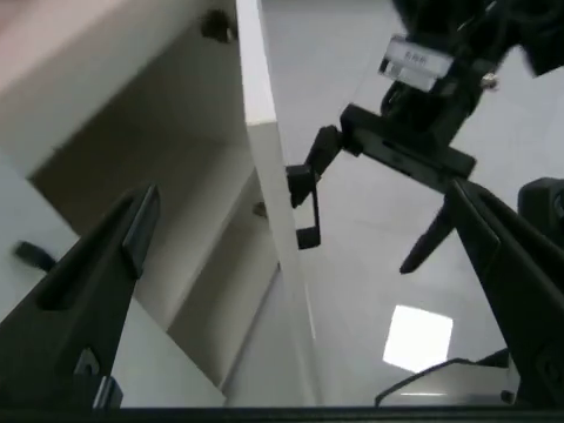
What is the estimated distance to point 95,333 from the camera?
8.6cm

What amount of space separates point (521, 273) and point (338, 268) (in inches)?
31.97

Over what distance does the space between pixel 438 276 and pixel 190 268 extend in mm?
583

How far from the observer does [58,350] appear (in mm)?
71

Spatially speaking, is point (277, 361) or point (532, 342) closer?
point (532, 342)

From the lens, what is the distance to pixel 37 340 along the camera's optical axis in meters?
0.07

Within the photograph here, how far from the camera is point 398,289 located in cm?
85.6

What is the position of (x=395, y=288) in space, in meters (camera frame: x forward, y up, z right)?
(0.856, -0.171, 0.251)

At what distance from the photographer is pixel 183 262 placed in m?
0.61

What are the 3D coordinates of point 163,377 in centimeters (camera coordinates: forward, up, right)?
(50.6, -22.1, -15.7)

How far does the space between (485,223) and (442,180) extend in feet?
0.77

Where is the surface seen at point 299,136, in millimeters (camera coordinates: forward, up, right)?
(1398, 268, 61)

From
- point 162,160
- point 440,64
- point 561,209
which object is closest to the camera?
point 440,64

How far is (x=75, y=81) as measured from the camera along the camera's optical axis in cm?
31.8

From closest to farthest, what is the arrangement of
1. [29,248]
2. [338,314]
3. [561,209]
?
[29,248] < [561,209] < [338,314]

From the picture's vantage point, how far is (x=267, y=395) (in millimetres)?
799

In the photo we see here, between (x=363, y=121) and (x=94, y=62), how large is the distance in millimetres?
240

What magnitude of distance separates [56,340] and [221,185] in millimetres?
651

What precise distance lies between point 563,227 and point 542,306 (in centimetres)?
40.4

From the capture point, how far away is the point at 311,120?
4.809 feet

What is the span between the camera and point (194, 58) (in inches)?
24.05

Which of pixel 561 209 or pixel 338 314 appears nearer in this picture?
pixel 561 209

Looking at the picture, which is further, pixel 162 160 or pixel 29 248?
pixel 162 160
